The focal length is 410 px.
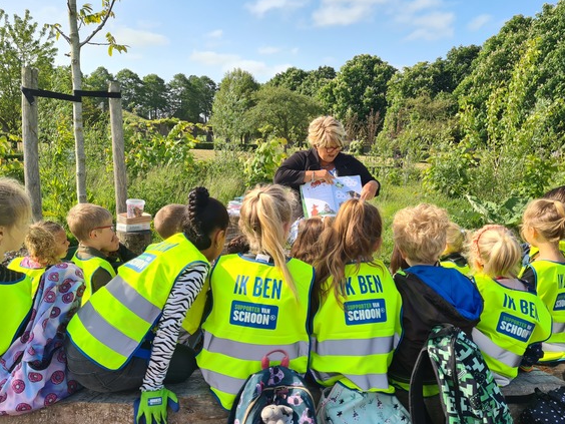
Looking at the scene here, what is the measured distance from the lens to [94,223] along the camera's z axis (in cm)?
267

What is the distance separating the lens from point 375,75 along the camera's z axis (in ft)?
133

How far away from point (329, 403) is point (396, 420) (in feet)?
1.05

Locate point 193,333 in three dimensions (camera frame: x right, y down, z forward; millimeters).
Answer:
(-482, 660, 2196)

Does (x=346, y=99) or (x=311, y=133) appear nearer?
(x=311, y=133)

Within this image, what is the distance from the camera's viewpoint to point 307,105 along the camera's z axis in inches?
1518

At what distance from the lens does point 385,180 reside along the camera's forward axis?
9.97 m

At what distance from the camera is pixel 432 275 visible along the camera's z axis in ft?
6.84

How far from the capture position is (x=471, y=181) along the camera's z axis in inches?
332

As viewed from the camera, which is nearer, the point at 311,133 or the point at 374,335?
the point at 374,335

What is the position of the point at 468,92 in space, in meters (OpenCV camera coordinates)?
(14.02, -8.99, 30.67)

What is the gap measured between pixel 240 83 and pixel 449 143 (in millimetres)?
33706

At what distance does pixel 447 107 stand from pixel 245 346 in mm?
33247

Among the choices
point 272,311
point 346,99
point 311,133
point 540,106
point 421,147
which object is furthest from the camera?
point 346,99

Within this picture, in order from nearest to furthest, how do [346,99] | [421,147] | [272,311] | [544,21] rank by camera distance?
[272,311] < [421,147] < [544,21] < [346,99]

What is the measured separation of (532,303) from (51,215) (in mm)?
5375

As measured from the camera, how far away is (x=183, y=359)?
2111 mm

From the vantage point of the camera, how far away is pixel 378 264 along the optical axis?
6.99 ft

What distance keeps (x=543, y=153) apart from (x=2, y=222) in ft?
30.2

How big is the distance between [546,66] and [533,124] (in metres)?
18.8

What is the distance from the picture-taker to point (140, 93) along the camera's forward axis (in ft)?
236

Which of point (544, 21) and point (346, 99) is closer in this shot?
point (544, 21)

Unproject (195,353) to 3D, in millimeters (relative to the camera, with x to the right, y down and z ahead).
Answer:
(-470, 766, 2187)
